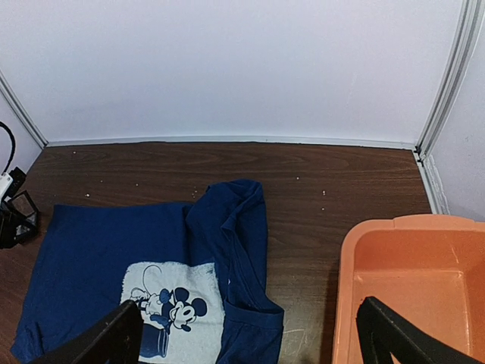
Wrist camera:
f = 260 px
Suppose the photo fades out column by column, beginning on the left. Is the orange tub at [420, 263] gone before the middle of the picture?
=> no
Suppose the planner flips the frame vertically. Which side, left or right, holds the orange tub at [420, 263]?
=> right
